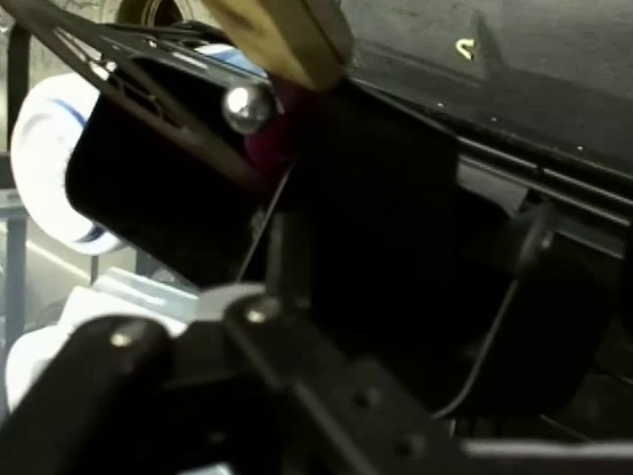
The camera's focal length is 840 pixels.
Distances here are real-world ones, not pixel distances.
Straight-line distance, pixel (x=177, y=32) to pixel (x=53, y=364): 0.280 meters.
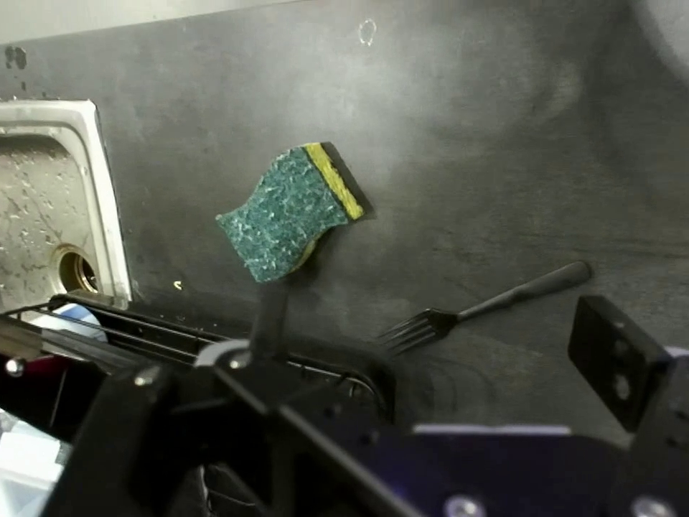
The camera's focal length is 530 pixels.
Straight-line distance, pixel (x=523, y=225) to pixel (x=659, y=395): 0.272 meters.
